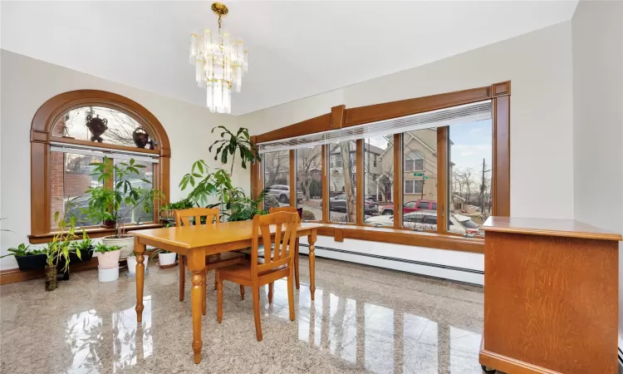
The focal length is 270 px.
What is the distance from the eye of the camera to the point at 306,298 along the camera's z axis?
263cm

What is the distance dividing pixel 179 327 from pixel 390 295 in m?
1.92

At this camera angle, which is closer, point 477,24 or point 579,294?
point 579,294

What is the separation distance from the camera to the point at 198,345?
1.64 m

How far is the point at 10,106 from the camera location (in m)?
3.07

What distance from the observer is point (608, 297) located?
1.23 metres

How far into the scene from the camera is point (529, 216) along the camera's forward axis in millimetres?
2633

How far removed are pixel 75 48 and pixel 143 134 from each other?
52.9 inches

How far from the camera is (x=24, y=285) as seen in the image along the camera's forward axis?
302cm

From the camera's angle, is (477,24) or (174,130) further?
(174,130)

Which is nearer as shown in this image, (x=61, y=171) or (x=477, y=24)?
(x=477, y=24)

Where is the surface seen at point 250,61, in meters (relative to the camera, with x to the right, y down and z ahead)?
(-0.77, -1.57, 3.40)

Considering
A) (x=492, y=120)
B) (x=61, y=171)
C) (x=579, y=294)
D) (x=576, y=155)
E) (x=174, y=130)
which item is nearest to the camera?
(x=579, y=294)

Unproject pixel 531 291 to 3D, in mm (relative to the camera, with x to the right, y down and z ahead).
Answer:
(1118, 530, 1377)

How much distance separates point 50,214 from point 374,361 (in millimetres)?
4096

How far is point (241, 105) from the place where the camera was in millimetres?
4812

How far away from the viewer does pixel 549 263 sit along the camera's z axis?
1339 mm

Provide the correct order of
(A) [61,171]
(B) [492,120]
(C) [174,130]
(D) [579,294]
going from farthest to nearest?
(C) [174,130] → (A) [61,171] → (B) [492,120] → (D) [579,294]

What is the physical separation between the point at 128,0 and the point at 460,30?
120 inches

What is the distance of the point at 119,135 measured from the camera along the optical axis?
3977 mm

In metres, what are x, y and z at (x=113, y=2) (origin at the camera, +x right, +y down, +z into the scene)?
(-1.76, -1.64, 2.40)

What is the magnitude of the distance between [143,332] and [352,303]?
171cm

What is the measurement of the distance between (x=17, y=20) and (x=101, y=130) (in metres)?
1.43
